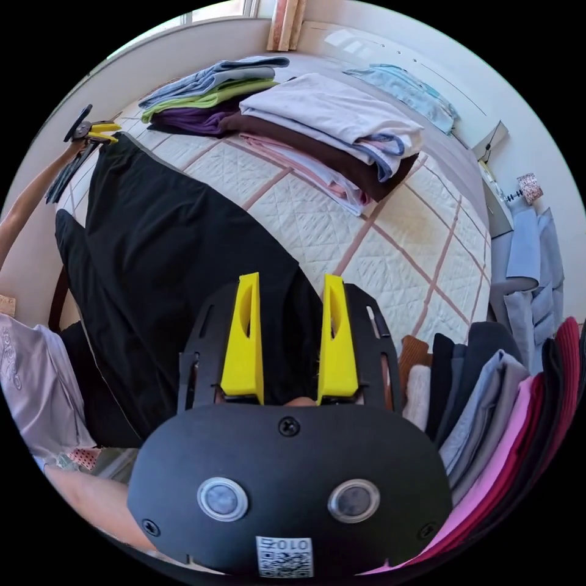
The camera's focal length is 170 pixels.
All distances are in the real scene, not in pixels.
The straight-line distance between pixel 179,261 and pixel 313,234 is 225 mm.
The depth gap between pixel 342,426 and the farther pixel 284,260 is 191 mm.
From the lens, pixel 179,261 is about 229 mm away.
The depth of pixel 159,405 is 185 mm.
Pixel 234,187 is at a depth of 279 mm.
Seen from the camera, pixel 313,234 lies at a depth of 284 mm.
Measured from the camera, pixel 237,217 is 240 mm away.
